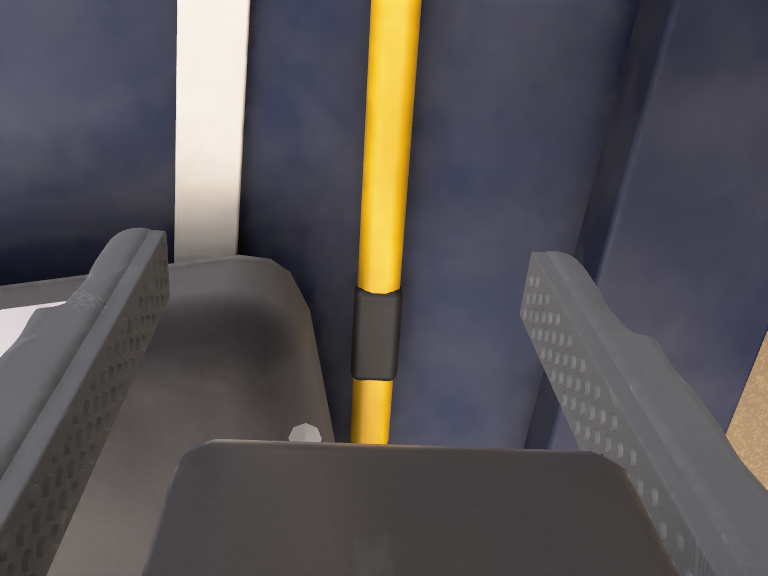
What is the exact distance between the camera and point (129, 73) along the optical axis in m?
0.216

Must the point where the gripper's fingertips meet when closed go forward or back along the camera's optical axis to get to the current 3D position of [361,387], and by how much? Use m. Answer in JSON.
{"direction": "forward", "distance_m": 0.086}

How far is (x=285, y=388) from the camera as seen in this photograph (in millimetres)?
202

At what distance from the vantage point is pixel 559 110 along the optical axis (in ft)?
0.740

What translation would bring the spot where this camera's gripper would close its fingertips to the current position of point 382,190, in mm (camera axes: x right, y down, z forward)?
(7, -26, 55)

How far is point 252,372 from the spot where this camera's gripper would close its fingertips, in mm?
46

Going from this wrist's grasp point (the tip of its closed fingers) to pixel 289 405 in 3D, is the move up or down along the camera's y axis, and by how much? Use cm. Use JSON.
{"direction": "down", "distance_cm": 3.6}

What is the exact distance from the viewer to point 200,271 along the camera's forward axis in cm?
21.6

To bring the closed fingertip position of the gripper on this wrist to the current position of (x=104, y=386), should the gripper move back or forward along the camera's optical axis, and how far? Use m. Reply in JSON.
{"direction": "back", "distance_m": 0.050}

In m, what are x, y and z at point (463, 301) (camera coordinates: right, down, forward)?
(0.027, 0.005, 0.252)

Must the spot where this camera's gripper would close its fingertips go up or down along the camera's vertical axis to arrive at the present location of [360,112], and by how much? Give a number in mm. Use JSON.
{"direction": "up", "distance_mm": 50}

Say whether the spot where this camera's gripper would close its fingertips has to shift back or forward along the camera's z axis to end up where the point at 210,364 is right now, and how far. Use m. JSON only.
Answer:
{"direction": "forward", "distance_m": 0.024}

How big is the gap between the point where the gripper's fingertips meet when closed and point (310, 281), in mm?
80

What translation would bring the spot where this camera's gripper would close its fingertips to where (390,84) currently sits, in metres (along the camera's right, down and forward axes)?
(0.010, -0.055, 0.042)

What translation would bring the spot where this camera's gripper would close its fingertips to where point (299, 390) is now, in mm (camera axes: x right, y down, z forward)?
(-16, 32, 38)

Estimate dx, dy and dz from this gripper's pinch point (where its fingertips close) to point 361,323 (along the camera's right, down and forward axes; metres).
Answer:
(0.000, 0.015, 0.074)

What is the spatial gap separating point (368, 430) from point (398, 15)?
0.456 feet

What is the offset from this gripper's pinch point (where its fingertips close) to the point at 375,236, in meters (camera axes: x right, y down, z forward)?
(0.005, -0.013, 0.062)
